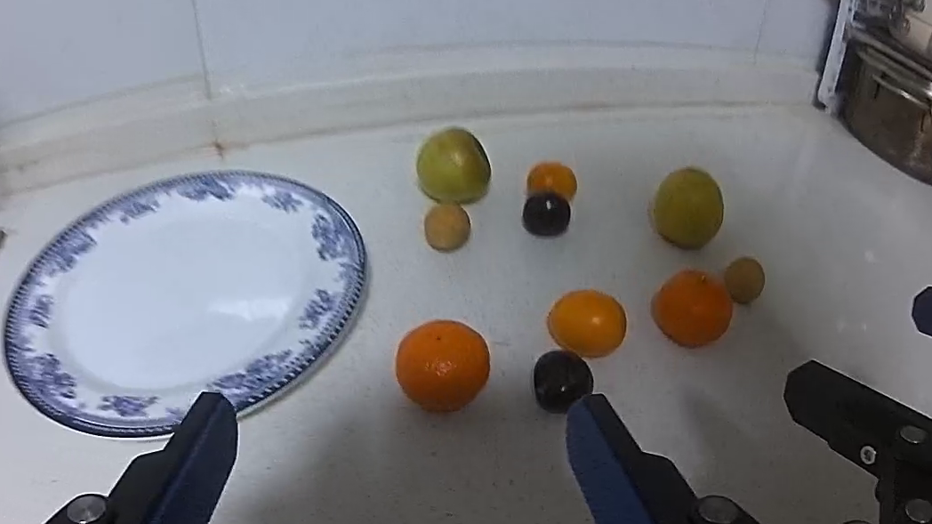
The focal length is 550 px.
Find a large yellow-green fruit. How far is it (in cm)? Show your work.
Position in the image: (453, 170)
Opposite edges: (416, 165), (489, 165)
Span in the image = 489 - 416 = 73 px
True span ≈ 4.6 cm
Distance from the camera = focal length * true span / span in the image = 550 * 4.6 / 73 = 34.7 cm
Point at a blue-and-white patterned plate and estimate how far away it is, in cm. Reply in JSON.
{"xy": [221, 282], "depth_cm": 30.0}
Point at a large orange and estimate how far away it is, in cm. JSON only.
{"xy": [691, 306], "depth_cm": 24.5}
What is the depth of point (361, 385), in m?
0.247
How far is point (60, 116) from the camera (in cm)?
39.0
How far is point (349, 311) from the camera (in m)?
0.266
